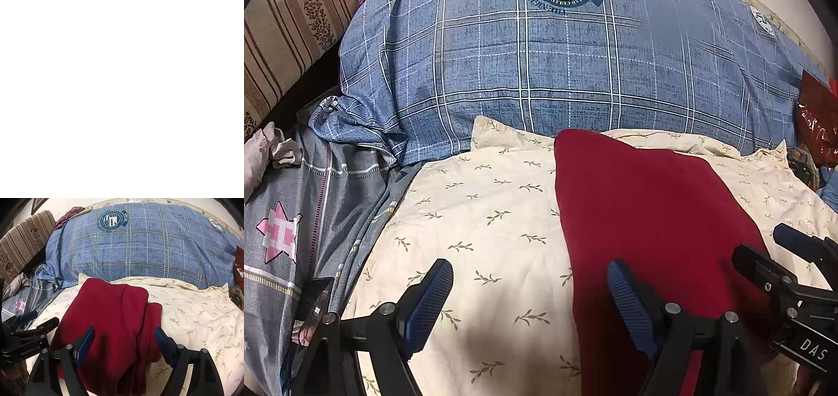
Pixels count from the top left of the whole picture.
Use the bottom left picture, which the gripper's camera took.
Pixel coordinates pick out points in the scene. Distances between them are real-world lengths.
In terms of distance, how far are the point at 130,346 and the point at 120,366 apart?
3.2 centimetres

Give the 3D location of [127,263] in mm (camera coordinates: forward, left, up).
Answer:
(355, -16, 155)

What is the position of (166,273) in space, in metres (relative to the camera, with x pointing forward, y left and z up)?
(0.333, -0.170, 0.112)

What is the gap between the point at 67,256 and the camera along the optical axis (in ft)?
1.326

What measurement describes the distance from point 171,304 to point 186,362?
223mm

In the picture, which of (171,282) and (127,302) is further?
(171,282)

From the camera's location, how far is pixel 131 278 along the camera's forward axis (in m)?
0.366

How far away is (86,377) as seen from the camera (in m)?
0.082

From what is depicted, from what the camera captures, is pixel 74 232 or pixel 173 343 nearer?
pixel 173 343

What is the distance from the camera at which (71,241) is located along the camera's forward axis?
14.87 inches

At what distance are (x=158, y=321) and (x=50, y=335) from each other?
10.34 inches

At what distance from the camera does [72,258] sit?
0.401 meters

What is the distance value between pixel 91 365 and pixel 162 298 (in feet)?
0.863

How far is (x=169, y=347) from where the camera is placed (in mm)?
72

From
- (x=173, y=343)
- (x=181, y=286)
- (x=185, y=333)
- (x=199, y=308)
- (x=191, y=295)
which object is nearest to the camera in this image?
(x=173, y=343)

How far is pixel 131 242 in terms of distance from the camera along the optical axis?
1.077 ft

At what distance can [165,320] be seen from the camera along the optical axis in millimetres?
198
